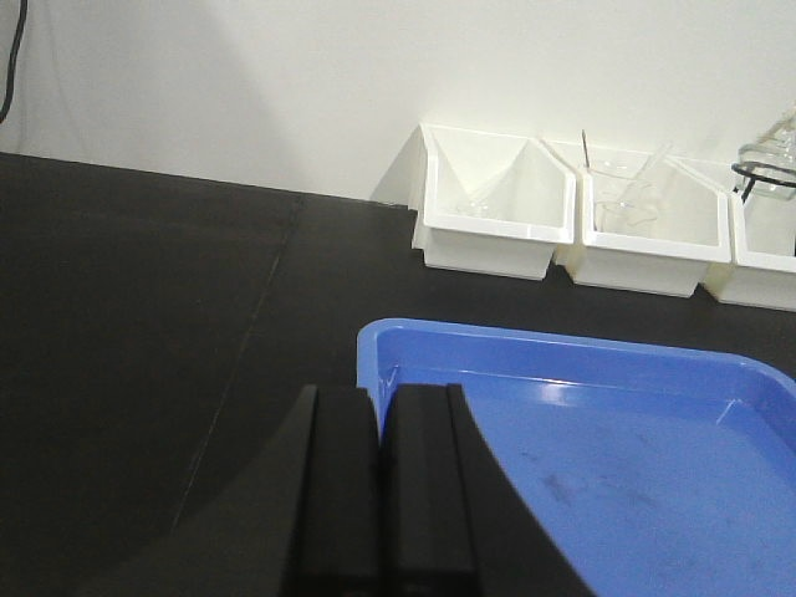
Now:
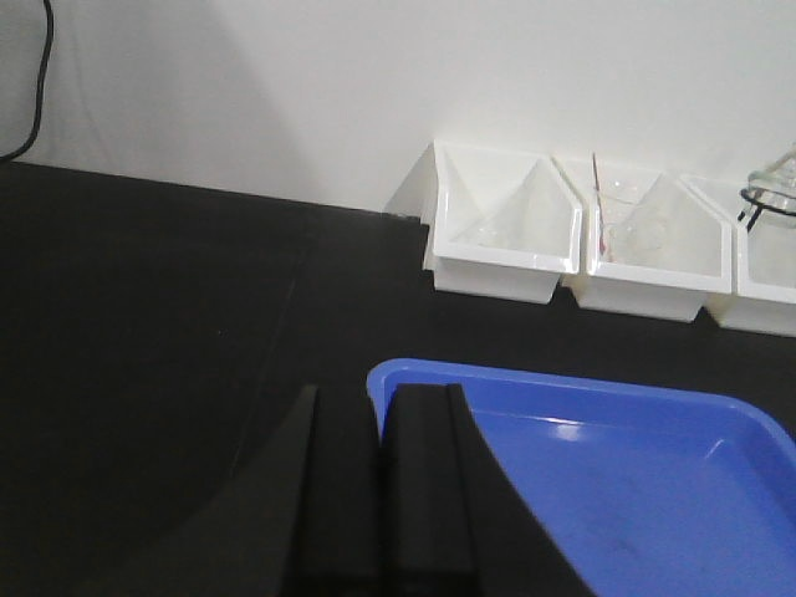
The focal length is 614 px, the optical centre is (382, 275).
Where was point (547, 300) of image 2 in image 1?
[541, 276]
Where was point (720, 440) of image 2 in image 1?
[733, 400]
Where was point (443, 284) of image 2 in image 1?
[434, 260]
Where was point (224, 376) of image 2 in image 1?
[203, 341]
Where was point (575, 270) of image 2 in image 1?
[570, 240]
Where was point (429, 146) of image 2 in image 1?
[416, 129]
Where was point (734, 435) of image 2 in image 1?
[747, 395]
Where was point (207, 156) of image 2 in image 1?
[186, 143]
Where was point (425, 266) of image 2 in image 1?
[415, 245]
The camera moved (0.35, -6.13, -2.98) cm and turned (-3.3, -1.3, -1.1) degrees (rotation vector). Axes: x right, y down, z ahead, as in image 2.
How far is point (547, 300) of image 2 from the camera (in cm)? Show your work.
Match in image 1: (541, 276)
Lens distortion: small
With the camera's turn undone = (541, 276) rotated by (3.3, 1.3, 1.1) degrees = (556, 244)
Disparity in y = 244 − 300 = -56 px
Pixels from centre = 244 − 275 = -31 px
Depth = (focal length × move down − pixels from centre × move ahead) / disparity = (614 × (-6.13) − (-31) × (-2.98)) / (-56) = (-3763.82 − 92.38) / (-56) = -3856.2 / (-56) = 68.9 cm
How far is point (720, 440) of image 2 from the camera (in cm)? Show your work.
Match in image 1: (733, 400)
Lens distortion: small
With the camera's turn undone = (733, 400) rotated by (3.3, 1.3, 1.1) degrees = (746, 372)
Disparity in y = 372 − 440 = -68 px
Pixels from centre = 372 − 275 = 97 px
Depth = (focal length × move down − pixels from centre × move ahead) / disparity = (614 × (-6.13) − 97 × (-2.98)) / (-68) = (-3763.82 − (-289.06)) / (-68) = -3474.76 / (-68) = 51.1 cm
